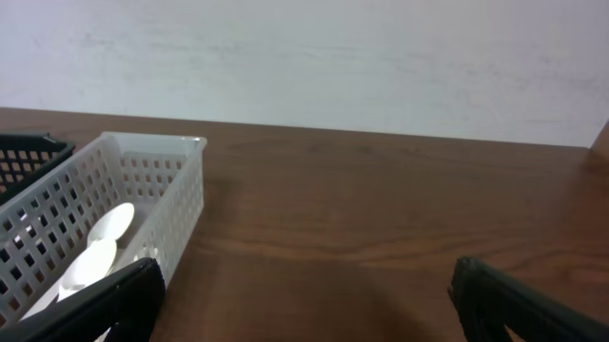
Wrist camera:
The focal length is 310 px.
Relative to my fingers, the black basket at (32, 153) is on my left.
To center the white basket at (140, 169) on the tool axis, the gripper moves 7 inches to the left and 3 inches down.
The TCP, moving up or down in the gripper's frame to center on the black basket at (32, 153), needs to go 2 inches down.
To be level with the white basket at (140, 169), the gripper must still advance 10 inches.
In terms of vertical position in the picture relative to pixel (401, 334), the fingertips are further up.
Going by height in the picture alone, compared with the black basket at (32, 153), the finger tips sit lower.
